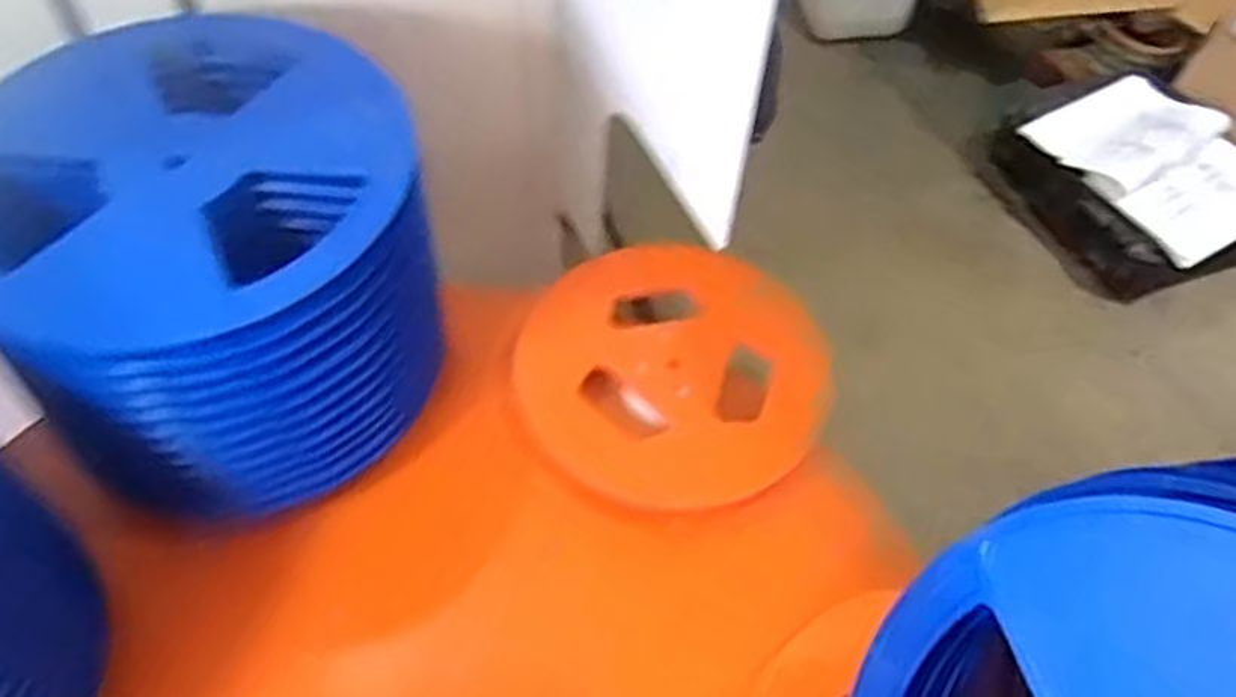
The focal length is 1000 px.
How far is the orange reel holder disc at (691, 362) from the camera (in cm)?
87.7
